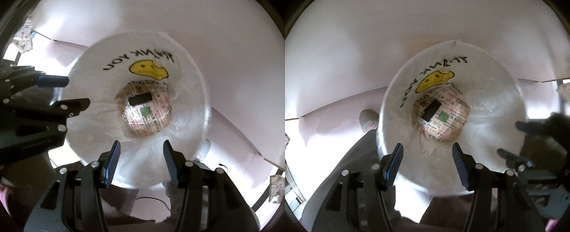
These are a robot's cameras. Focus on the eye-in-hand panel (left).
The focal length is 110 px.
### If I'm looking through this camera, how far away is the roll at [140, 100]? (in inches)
15.6

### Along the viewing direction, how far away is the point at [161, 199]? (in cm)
45.5

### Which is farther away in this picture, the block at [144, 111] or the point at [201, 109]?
block at [144, 111]

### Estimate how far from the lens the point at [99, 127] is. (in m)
0.265

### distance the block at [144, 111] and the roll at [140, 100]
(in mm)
44

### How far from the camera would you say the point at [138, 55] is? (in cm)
20.8

